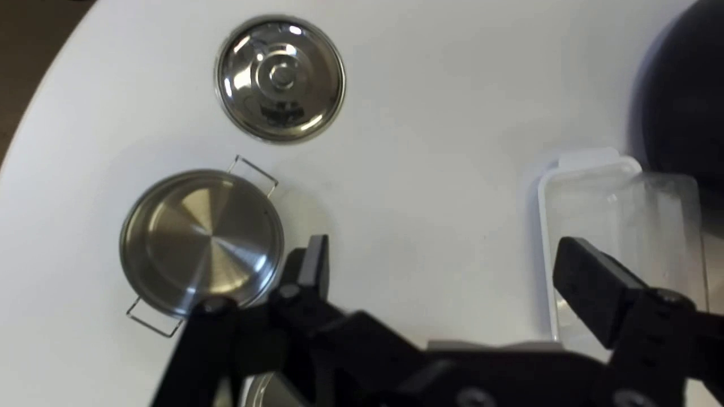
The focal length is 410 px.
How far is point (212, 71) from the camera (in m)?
0.30
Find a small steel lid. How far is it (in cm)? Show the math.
Pixel: (280, 69)
Edges: (215, 79), (344, 79)
Size in the image = 344 - 215 = 129 px
Real size ≈ 9.3 cm
Depth = focal length · real size / size in the image = 410 · 9.3 / 129 = 29.6 cm
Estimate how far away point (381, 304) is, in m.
0.34
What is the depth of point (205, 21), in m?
0.29
